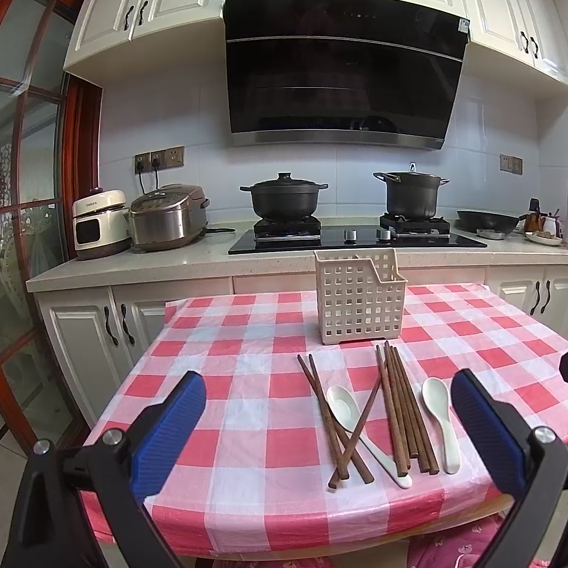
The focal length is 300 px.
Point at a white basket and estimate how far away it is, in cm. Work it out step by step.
Location: (360, 287)
Opposite edges: (317, 298), (404, 293)
Size in the image = √((404 − 317)² + (298 − 293)²) = 87 px
Physical size ≈ 14.5 cm
Distance = focal length × physical size ÷ size in the image = 300 × 14.5 ÷ 87 = 50.0 cm
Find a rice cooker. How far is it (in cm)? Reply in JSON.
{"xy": [100, 221], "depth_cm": 80.7}
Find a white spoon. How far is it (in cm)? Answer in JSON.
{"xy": [433, 390], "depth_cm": 35.1}
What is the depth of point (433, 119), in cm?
104.8
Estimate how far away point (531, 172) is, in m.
1.328
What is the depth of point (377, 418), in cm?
32.7
